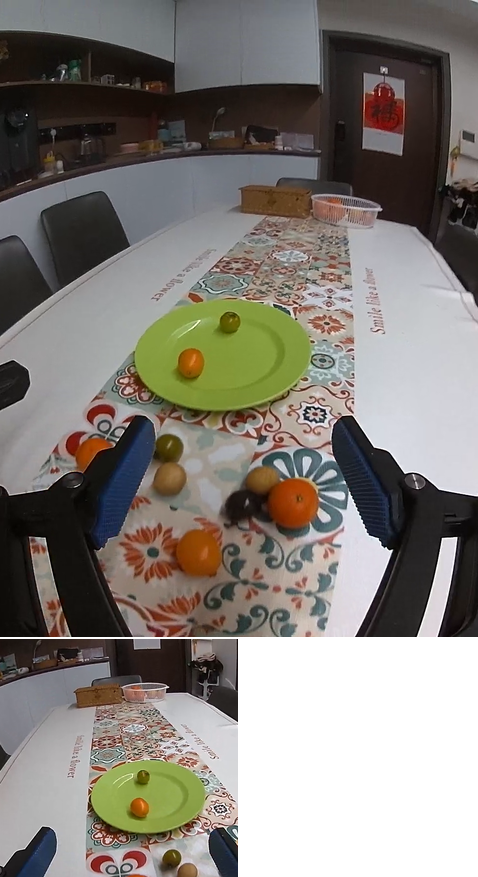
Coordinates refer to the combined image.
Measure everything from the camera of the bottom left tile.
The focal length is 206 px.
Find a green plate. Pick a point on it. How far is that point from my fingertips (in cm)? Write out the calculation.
Where the fingertips would meet: at (132, 826), depth ≈ 13.1 cm
Green plate: at (168, 813), depth ≈ 35.4 cm
Ahead = object depth - fingertip depth = 35.4 - 13.1 = 22.3 cm
Right of the fingertips ≈ 6.4 cm
Down from the fingertips ≈ 3.7 cm
Total distance = sqrt(ahead^2 + right^2 + down^2) = sqrt(22.3^2 + 6.4^2 + 3.7^2) = 23.5 cm
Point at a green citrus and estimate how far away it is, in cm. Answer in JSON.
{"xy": [143, 777], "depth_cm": 42.4}
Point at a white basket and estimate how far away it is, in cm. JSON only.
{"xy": [145, 692], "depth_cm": 101.2}
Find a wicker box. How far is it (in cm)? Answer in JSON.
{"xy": [98, 696], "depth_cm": 105.3}
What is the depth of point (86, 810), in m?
0.385
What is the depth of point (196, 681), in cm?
218.8
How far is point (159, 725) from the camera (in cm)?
74.9
